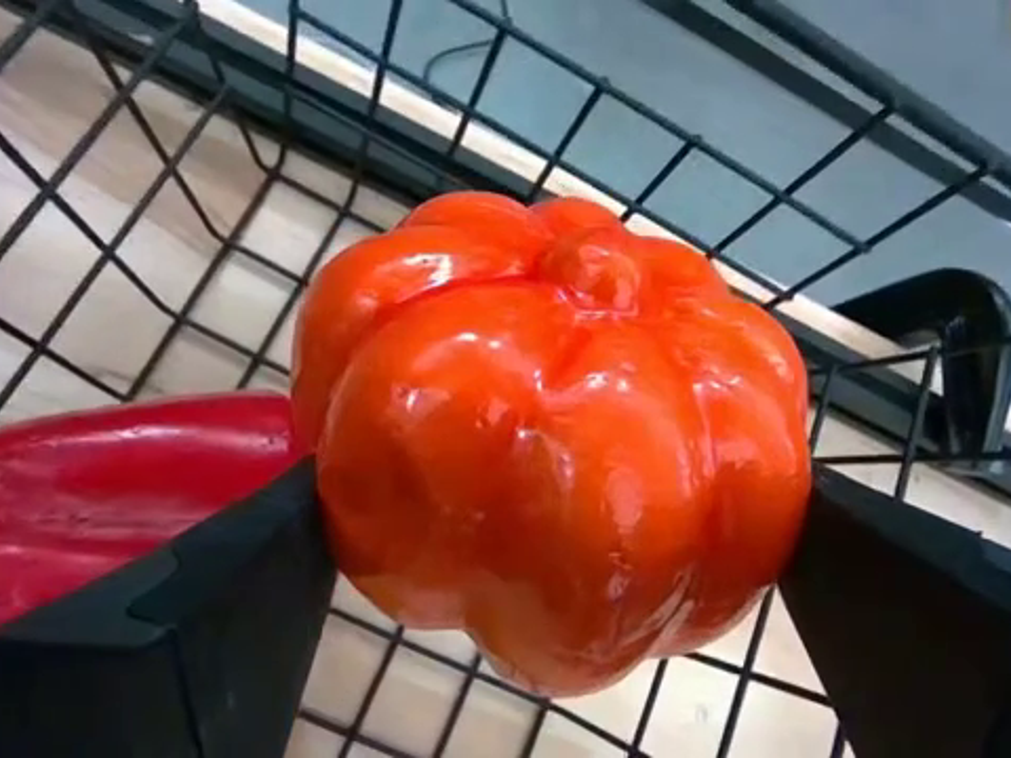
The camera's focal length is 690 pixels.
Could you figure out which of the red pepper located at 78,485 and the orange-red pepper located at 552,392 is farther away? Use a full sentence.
Between the red pepper located at 78,485 and the orange-red pepper located at 552,392, the one lying at greater depth is the red pepper.
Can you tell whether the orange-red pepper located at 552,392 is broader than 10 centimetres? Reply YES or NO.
NO
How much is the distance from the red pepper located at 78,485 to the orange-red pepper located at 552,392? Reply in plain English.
Straight-line distance, the red pepper located at 78,485 to the orange-red pepper located at 552,392: 10.5 centimetres.
